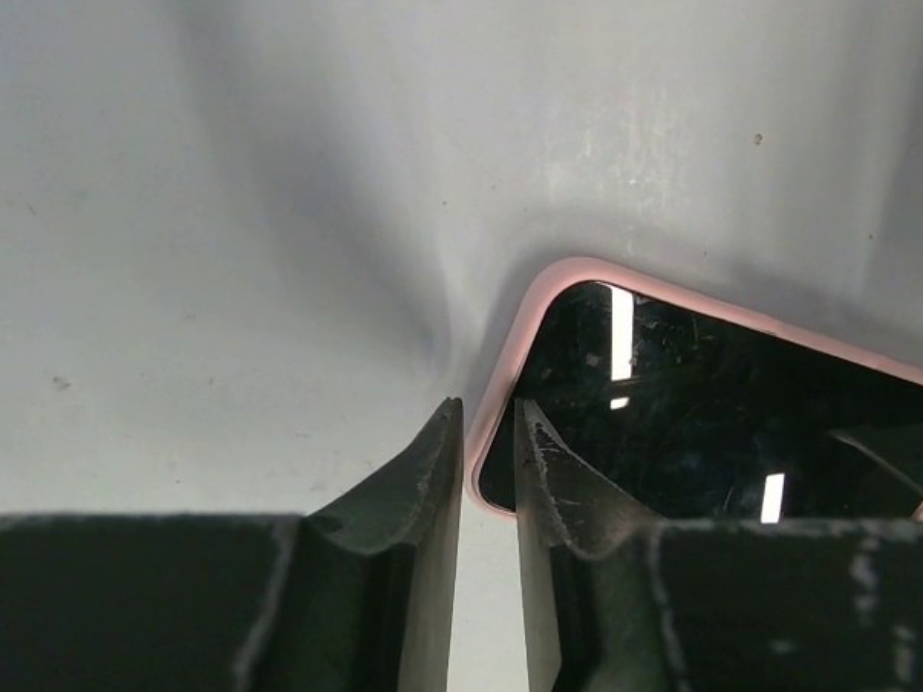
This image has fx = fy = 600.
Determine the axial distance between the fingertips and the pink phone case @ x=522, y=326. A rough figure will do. around 12 mm
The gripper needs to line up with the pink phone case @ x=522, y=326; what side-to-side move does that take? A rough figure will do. right by 10 mm
